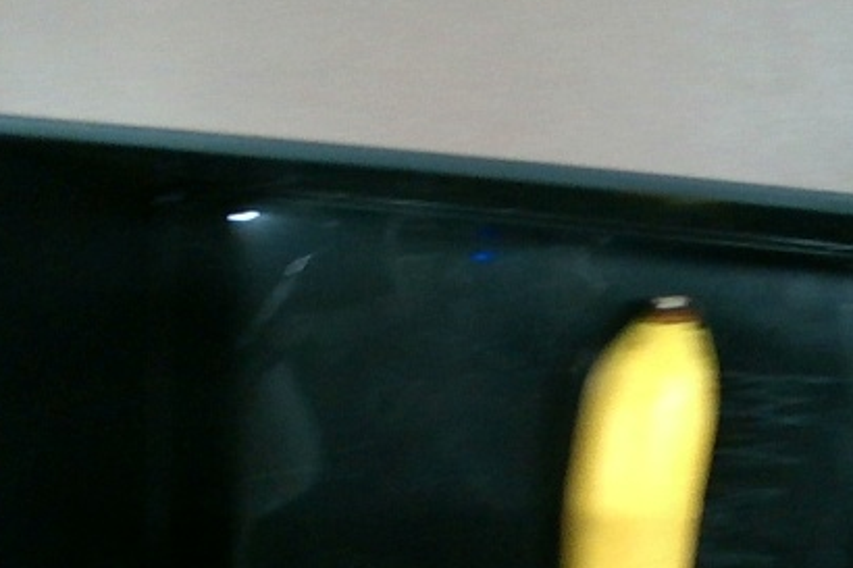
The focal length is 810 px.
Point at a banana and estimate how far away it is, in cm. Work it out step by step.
Pixel: (648, 415)
Endpoints: (563, 551), (693, 563)
Span in the image = √((693 - 563)² + (563 - 551)²) = 131 px
True span ≈ 4.0 cm
Distance = focal length · true span / span in the image = 810 · 4.0 / 131 = 24.7 cm
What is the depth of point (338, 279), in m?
0.261
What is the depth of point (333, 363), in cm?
26.7
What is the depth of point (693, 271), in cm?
25.6
